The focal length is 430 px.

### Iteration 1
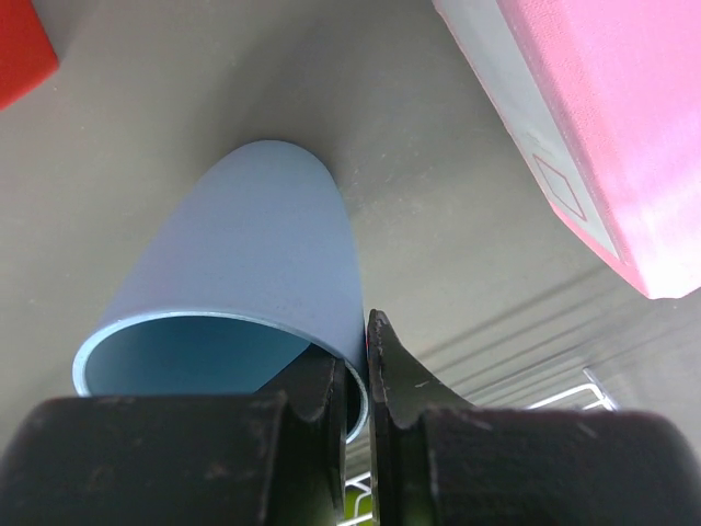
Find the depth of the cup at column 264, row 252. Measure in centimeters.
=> The depth is 10.7 cm.
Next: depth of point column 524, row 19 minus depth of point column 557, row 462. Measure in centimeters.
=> Looks like 5.8 cm.
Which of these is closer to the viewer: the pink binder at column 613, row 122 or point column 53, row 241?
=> It looks like the pink binder at column 613, row 122 is nearer.
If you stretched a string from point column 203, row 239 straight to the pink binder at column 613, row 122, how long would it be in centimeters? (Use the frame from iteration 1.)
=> About 10.3 cm apart.
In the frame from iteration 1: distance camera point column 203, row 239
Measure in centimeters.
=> It's roughly 10.9 cm from the lens.

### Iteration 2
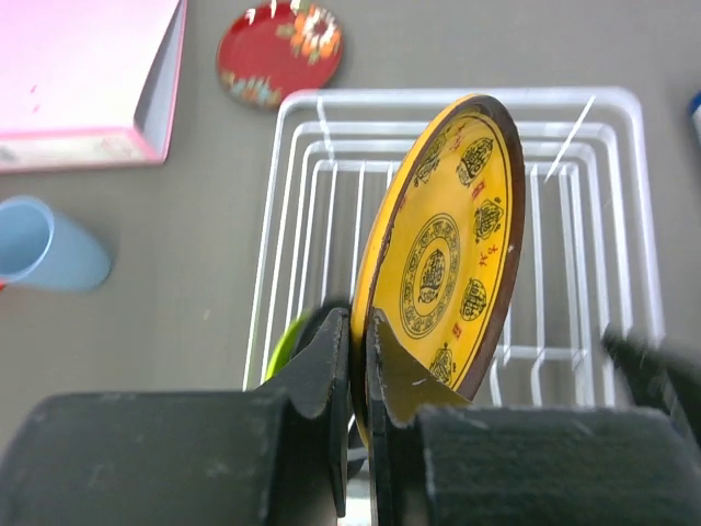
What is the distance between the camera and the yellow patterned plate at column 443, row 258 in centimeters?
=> Depth: 20.7 cm.
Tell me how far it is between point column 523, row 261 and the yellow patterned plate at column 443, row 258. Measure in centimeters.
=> Somewhere around 27.3 cm.
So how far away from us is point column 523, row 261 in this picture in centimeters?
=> It's roughly 44.6 cm from the lens.
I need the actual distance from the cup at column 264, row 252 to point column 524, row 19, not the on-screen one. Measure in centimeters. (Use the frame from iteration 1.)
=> approx 7.8 cm

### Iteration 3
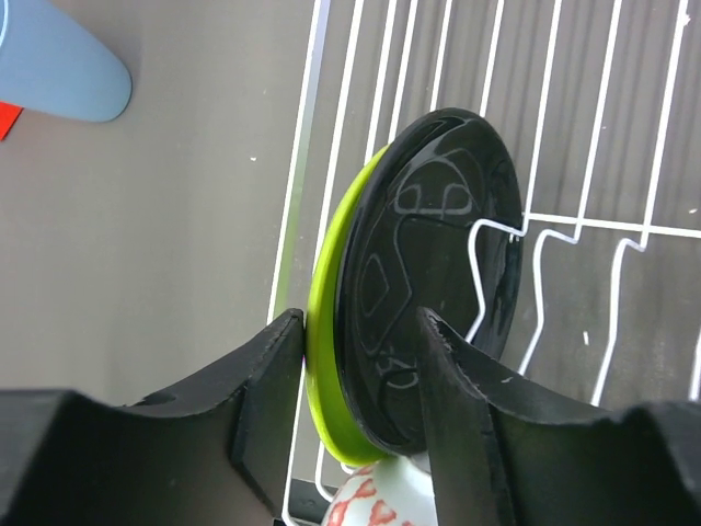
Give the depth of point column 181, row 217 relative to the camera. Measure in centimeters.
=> 33.2 cm or so.
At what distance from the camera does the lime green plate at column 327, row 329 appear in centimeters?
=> Roughly 13.8 cm from the viewpoint.
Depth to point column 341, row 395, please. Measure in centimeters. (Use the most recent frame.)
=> It's 14.8 cm away.

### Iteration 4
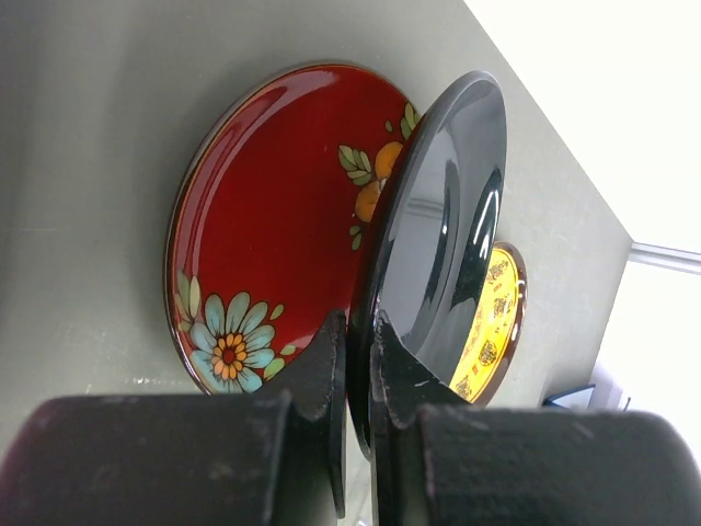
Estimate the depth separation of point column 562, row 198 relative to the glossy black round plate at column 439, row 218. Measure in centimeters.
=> That's about 22.9 cm.

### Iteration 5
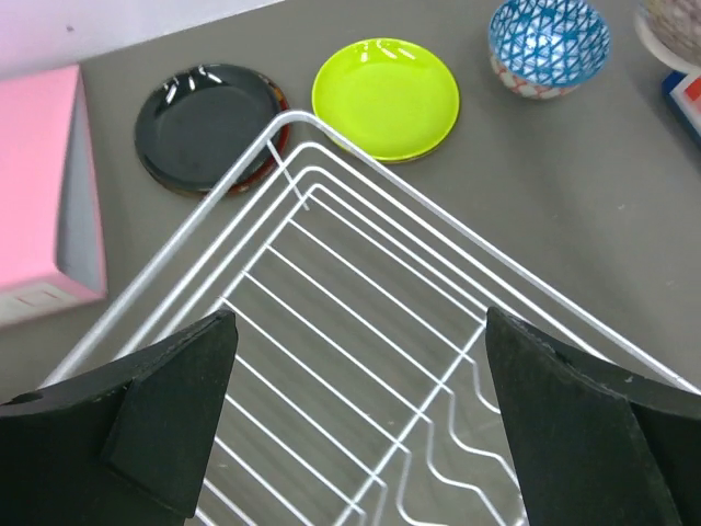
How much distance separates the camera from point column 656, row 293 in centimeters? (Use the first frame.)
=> It's roughly 13.7 cm from the lens.
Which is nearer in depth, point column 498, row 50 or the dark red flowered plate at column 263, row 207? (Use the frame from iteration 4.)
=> Pretty sure it's the dark red flowered plate at column 263, row 207.
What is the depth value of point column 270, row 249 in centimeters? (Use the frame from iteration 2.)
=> Approximately 47.6 cm.
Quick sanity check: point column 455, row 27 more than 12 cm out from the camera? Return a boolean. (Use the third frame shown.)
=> true
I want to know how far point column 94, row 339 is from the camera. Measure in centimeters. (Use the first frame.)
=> About 9.7 cm.
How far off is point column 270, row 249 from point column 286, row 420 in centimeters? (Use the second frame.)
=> Around 44.9 cm, point to point.
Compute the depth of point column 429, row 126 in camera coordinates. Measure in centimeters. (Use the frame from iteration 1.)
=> The camera is 17.5 cm from point column 429, row 126.
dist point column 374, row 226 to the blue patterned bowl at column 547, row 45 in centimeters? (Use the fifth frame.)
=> Close to 27.4 cm.
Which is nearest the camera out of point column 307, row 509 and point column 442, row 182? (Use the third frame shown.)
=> Point column 442, row 182, it seems.
